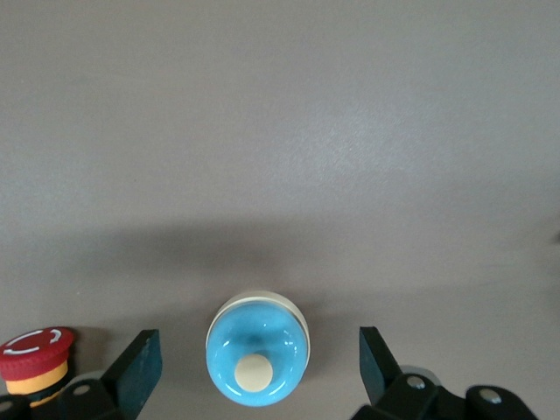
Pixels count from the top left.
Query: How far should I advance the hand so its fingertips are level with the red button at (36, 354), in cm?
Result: 2.0 cm
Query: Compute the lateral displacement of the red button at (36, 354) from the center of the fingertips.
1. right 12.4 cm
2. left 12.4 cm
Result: 2
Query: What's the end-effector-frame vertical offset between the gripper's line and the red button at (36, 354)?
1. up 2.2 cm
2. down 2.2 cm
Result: 2
